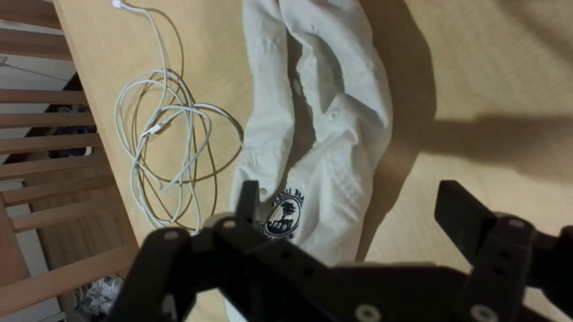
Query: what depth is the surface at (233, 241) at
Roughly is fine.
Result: Roughly 11cm
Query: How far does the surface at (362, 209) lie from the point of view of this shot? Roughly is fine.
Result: Roughly 22cm
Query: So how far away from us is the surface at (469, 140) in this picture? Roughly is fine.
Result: Roughly 22cm
